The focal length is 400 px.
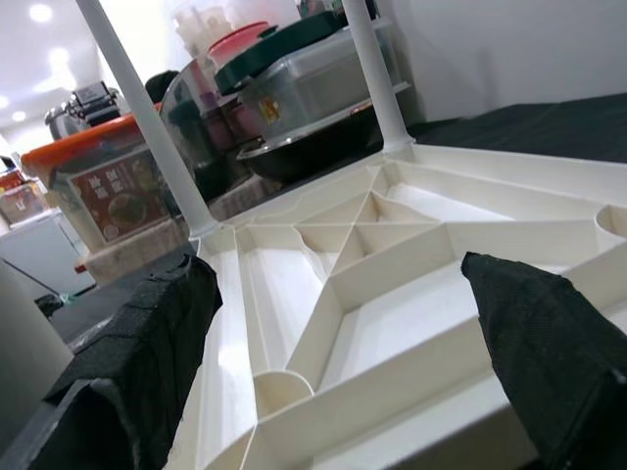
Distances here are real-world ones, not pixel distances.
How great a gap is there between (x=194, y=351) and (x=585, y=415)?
74mm

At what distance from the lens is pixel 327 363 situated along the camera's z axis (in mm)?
216

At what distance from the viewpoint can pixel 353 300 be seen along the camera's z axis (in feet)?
0.84

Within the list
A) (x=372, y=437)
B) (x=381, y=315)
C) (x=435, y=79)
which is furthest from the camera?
(x=435, y=79)

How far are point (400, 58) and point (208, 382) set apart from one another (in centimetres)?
82.2

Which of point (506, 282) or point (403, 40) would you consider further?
point (403, 40)

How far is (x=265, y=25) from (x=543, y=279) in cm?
105.4

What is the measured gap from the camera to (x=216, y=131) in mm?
1017

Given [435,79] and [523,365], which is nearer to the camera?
[523,365]

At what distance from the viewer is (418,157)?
52.0 cm

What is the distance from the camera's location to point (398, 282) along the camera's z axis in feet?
0.84

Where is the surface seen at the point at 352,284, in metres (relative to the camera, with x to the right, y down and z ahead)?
(0.022, 0.031, 0.254)

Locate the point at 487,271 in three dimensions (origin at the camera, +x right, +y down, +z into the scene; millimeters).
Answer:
(39, 8, 91)

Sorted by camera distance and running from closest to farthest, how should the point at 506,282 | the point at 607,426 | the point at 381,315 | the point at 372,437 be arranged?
the point at 607,426 → the point at 506,282 → the point at 372,437 → the point at 381,315

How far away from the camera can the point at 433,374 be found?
5.84 inches

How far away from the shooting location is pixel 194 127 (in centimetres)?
96.7

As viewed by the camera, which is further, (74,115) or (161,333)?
(74,115)

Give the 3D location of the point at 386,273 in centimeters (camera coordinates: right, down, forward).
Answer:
(4.4, 2.5, 25.5)

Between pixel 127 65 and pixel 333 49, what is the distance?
36.7 centimetres

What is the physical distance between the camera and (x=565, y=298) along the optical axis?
69 millimetres

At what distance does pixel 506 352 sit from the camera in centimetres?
8.3

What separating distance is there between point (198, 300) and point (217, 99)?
107.0cm

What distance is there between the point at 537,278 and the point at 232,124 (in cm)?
105.9
